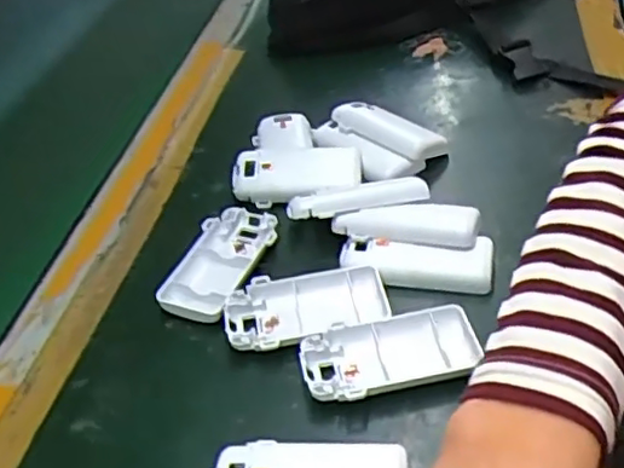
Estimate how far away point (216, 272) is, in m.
0.468
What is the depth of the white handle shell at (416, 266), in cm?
45.4
